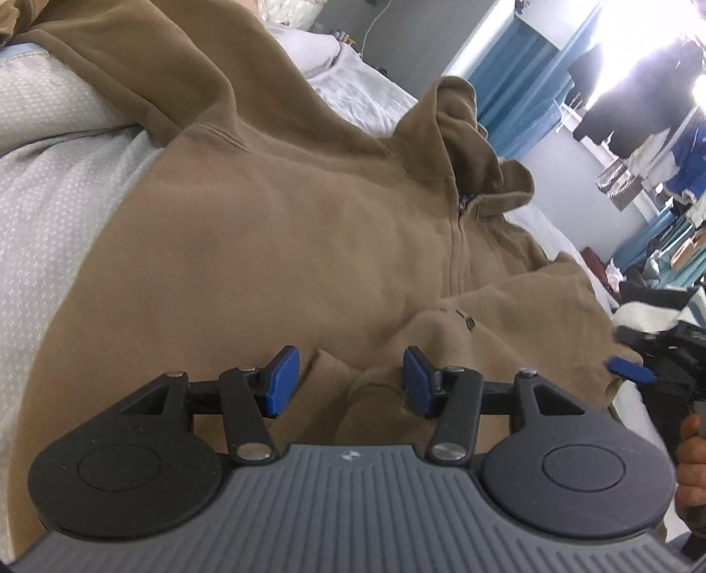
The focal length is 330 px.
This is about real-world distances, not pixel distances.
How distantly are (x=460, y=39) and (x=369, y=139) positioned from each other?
1.11m

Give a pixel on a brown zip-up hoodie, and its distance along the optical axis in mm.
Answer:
[288,220], 258 mm

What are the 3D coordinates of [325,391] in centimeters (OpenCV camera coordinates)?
(-1.6, 6.2, 17.6)

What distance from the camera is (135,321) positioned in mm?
135

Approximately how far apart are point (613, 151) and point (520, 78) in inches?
33.39

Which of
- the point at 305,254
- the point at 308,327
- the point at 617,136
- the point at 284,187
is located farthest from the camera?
the point at 617,136

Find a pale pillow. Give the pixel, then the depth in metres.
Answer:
[318,50], 0.515 metres

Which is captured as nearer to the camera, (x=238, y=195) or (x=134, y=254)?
(x=134, y=254)

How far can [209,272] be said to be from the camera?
0.18m

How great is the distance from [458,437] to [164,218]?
0.593 ft

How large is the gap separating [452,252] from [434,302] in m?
0.10

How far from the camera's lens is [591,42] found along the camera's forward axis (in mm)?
1212

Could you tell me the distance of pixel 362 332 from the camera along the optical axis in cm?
22.4

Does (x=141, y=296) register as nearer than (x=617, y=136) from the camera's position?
Yes

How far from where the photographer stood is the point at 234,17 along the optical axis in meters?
0.25

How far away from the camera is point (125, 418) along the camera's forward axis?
0.204ft

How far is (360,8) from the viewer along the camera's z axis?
1.06m

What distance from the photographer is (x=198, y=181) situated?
202 mm

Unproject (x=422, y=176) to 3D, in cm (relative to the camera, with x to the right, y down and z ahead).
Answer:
(10.0, -15.1, 47.2)

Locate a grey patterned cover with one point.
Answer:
[52, 197]
